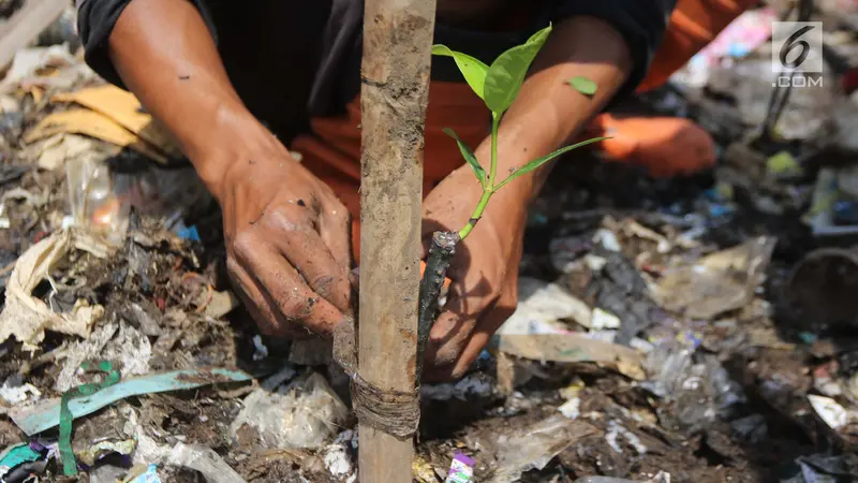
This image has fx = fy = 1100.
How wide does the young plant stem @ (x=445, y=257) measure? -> 1.4 cm
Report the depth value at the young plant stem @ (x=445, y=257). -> 66.9 cm
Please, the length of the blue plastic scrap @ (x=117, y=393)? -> 19.0 cm
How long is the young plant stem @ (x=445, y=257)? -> 17.4 cm
